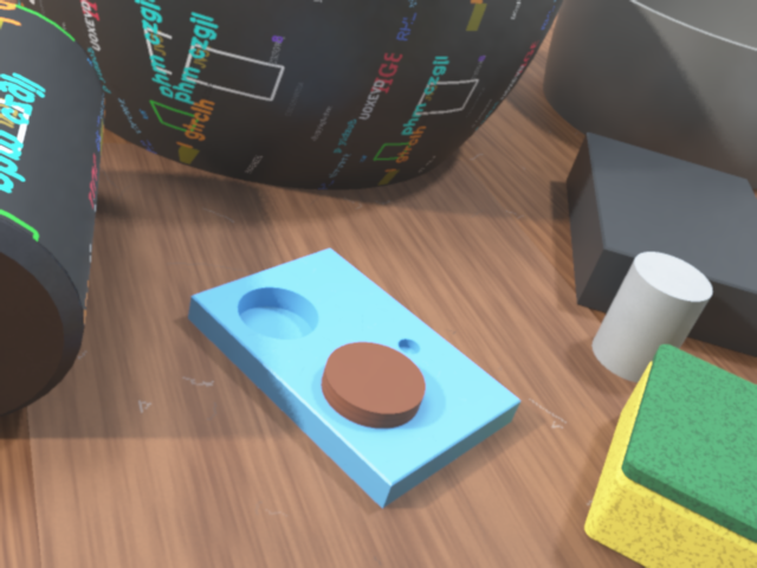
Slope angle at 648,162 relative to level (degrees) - 0 deg
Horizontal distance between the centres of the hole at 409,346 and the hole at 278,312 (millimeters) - 42 mm
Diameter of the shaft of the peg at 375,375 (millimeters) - 29 mm
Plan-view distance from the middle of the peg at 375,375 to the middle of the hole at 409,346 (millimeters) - 26 mm
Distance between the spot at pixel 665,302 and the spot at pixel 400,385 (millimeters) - 97 mm
